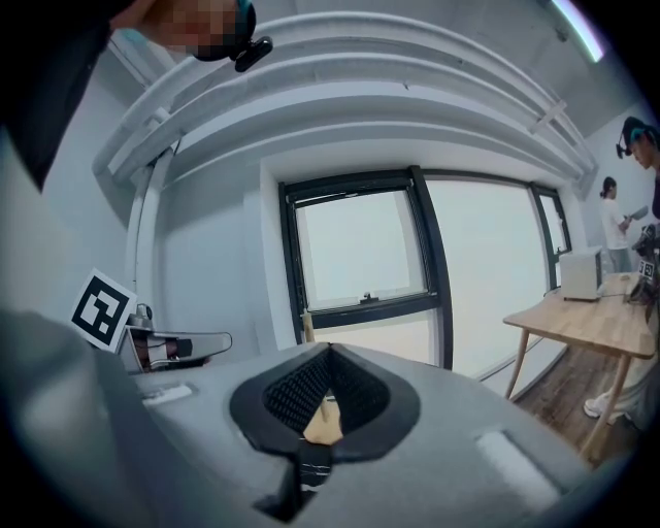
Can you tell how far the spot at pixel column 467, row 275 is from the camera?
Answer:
89.2 cm
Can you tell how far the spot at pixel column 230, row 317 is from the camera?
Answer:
63.0 cm
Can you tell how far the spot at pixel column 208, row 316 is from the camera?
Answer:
63.8 cm
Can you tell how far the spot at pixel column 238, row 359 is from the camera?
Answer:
61.1 cm
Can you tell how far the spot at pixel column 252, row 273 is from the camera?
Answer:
62.7 cm
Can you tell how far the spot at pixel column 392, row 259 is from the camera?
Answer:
96.7 cm
